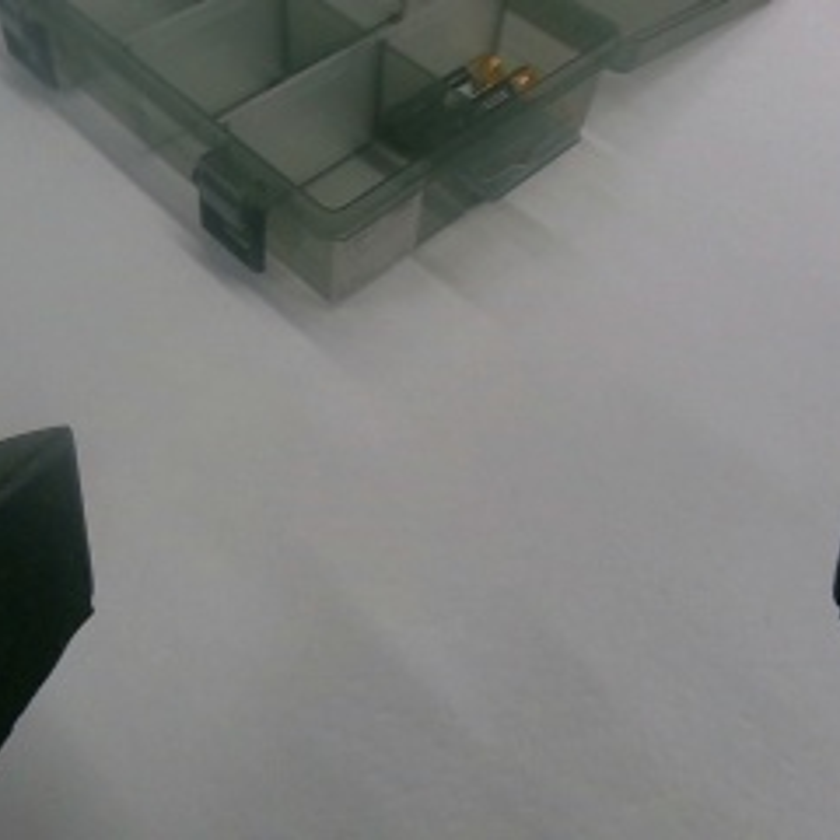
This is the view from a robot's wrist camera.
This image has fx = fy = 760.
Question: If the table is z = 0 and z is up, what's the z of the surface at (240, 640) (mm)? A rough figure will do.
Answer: It's 0mm up.

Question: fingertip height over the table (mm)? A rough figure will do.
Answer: The tips are 88mm up.

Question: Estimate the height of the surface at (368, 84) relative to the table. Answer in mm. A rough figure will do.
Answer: It's 28mm up.

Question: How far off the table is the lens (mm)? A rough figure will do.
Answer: It's 188mm up.

